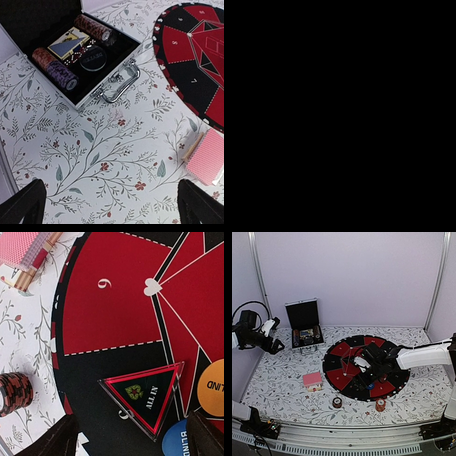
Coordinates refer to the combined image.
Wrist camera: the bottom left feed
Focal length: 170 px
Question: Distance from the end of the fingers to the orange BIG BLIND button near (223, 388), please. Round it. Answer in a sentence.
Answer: From the end effector fingertips to the orange BIG BLIND button near (223, 388) it is 8 cm.

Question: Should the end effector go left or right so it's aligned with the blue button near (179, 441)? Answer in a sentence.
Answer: Compared with the jaws, the blue button near (179, 441) is off to the right.

